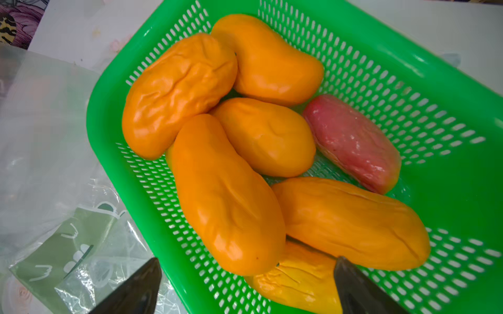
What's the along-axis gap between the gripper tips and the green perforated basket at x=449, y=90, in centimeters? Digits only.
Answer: 7.7
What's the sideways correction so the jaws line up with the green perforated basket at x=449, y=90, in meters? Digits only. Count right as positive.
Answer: 0.147
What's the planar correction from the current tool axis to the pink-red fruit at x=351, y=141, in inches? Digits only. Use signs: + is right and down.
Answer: (4.2, -1.0)
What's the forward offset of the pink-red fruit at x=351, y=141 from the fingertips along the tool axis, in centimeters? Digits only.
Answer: 11.2
